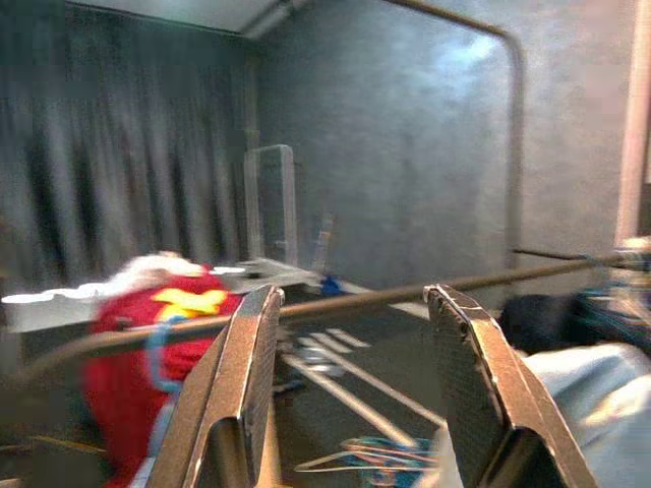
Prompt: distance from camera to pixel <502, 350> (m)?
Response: 0.078

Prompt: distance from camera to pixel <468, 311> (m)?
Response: 0.090

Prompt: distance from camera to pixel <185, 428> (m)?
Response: 0.066

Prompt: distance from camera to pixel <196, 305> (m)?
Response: 1.433

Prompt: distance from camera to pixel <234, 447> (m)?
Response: 0.068

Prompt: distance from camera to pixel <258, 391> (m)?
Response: 0.078

